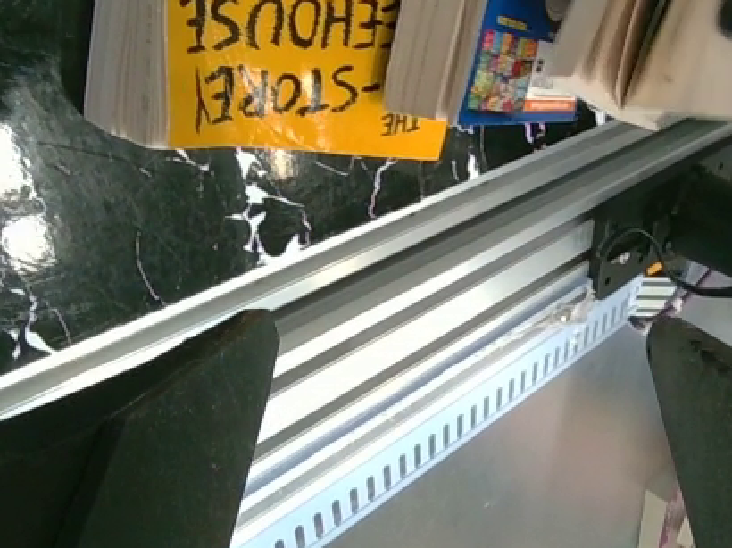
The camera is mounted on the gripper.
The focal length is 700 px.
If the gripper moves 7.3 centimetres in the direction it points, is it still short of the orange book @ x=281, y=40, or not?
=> Yep
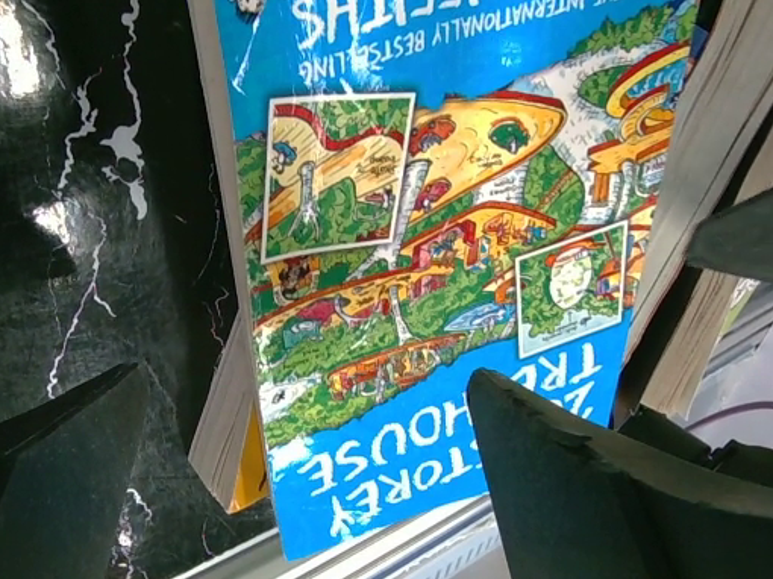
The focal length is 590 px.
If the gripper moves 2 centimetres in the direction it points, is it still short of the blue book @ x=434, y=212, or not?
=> Yep
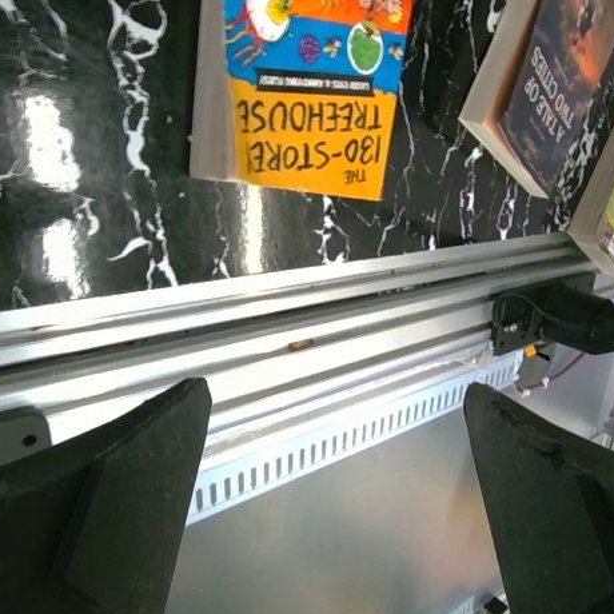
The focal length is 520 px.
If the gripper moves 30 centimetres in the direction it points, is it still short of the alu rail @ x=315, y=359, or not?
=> Nope
